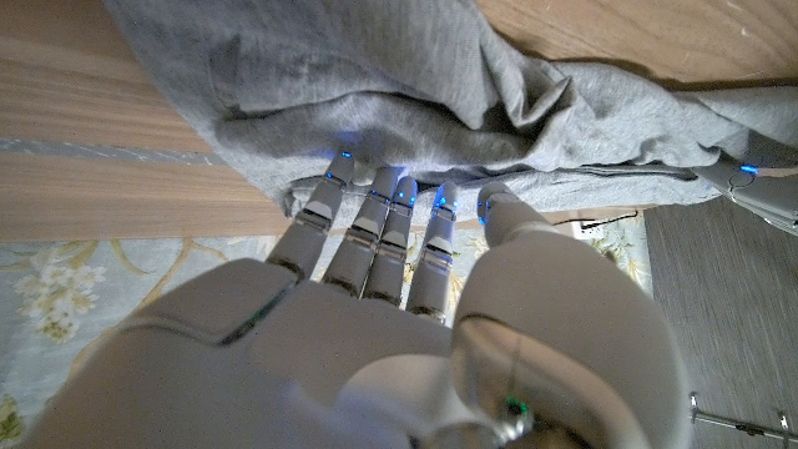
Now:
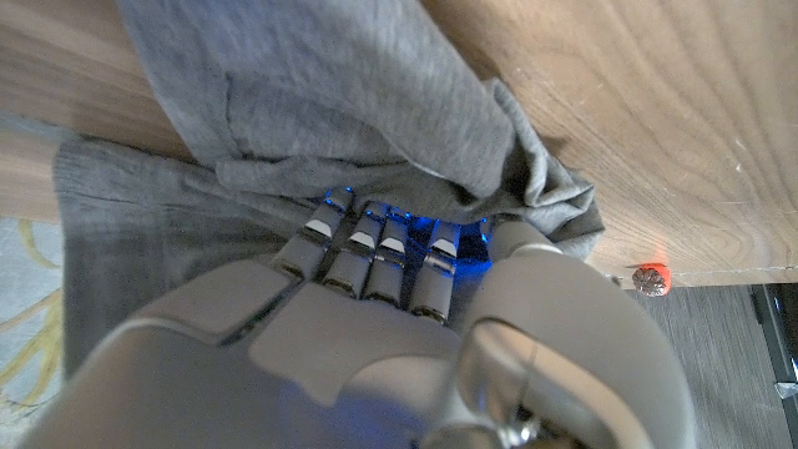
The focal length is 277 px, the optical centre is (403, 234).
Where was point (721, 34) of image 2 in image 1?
out of view
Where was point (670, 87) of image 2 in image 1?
out of view
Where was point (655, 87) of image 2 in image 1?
out of view
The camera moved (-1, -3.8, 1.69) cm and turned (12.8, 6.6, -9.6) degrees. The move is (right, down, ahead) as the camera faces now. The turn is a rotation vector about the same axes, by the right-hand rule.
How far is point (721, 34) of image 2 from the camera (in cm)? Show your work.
Match in image 1: out of view, so can't triangulate
Estimated depth ≈ 10.2 cm
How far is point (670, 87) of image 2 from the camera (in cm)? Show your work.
Match in image 1: out of view, so can't triangulate
Estimated depth ≈ 12.3 cm
